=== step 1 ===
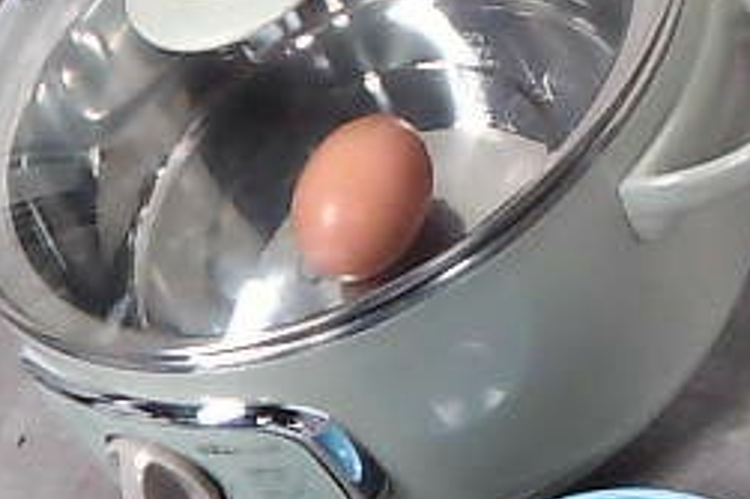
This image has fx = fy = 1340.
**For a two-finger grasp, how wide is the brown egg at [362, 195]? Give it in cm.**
~4.3 cm

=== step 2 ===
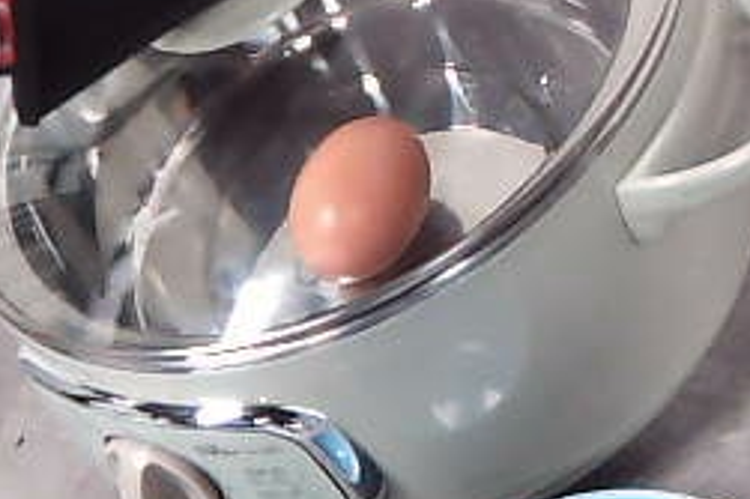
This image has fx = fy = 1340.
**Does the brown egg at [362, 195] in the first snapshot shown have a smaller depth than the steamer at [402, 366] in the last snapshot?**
No

